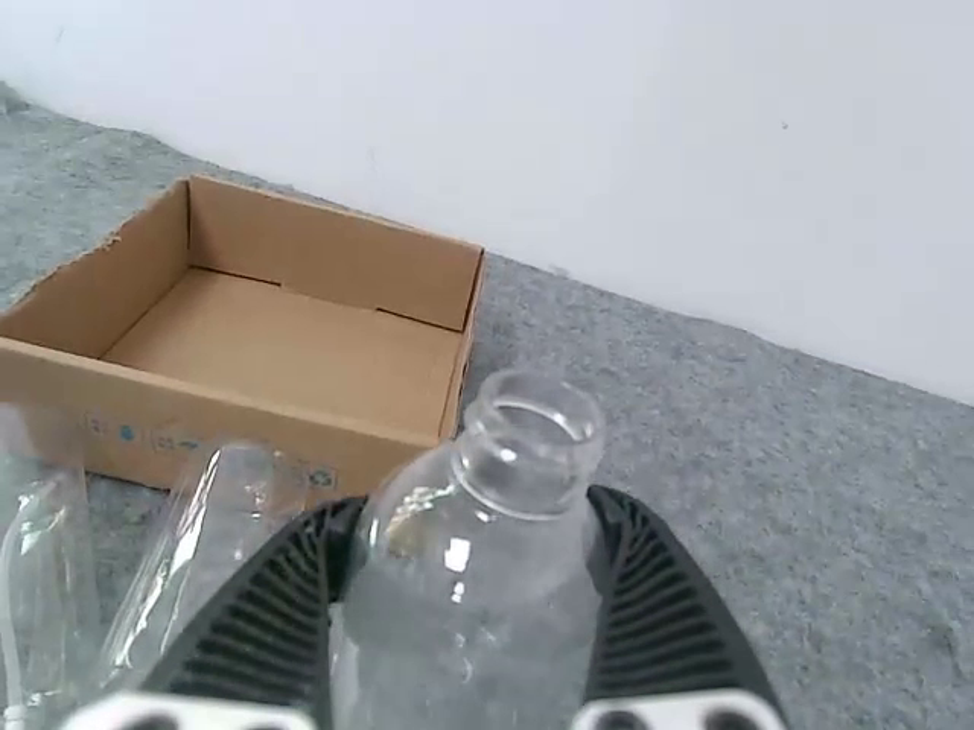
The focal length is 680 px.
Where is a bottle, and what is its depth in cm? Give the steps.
Pixel: (464, 627)
Opposite edges: (353, 550), (601, 550)
Span in the image = 601 − 353 = 248 px
Real span ≈ 4.1 cm
Distance from the camera = focal length × real span ÷ span in the image = 680 × 4.1 ÷ 248 = 11.2 cm
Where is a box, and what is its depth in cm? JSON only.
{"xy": [241, 312], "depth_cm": 39.6}
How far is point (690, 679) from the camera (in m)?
0.082
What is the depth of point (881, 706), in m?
0.290
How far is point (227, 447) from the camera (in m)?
0.254
